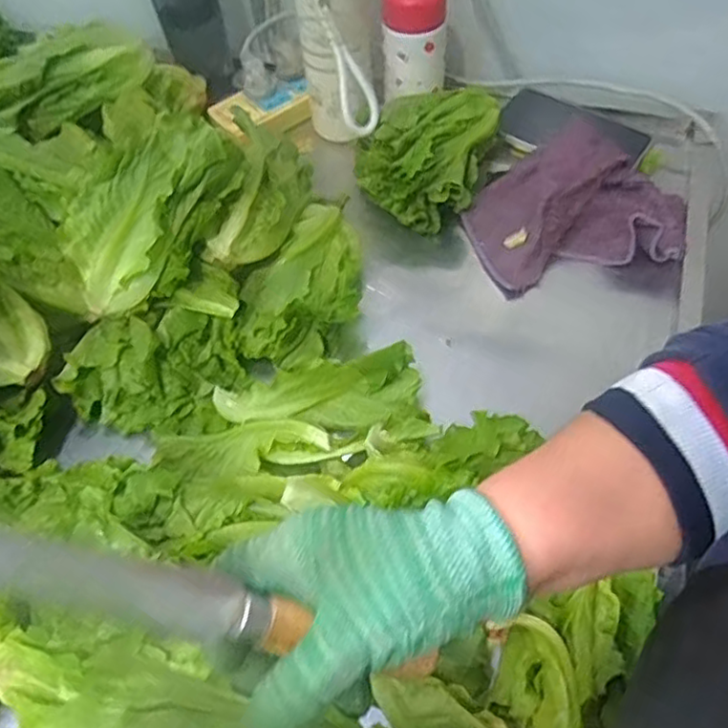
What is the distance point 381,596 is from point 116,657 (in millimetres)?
109

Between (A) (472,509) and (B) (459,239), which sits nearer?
(A) (472,509)

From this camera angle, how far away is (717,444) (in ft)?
0.937

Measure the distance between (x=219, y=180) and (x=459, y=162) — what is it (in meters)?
0.252

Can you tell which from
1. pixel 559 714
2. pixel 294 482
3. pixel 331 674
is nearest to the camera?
pixel 331 674

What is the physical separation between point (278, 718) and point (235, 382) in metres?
0.382

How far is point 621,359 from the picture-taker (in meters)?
1.191

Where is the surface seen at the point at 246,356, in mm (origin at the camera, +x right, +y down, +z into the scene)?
(-105, -6, 588)

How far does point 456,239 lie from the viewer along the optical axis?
71.8cm

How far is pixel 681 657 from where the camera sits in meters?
0.270

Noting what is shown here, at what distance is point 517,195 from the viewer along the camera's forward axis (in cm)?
67.1

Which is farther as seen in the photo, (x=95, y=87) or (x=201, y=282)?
(x=95, y=87)

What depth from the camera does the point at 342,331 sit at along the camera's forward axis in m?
0.619

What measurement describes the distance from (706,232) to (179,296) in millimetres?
625

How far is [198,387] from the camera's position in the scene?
57.0cm

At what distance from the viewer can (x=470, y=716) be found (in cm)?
41.0

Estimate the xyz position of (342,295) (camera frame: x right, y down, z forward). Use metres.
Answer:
(-0.019, -0.062, 0.601)

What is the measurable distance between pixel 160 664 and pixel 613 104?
75.6cm

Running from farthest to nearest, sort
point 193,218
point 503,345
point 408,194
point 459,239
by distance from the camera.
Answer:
point 503,345 > point 459,239 > point 408,194 > point 193,218

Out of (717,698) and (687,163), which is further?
(687,163)

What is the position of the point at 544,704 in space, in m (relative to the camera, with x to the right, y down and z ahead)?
(0.109, 0.205, 0.400)

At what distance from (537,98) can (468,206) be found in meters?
0.208

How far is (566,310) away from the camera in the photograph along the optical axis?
118.1 cm
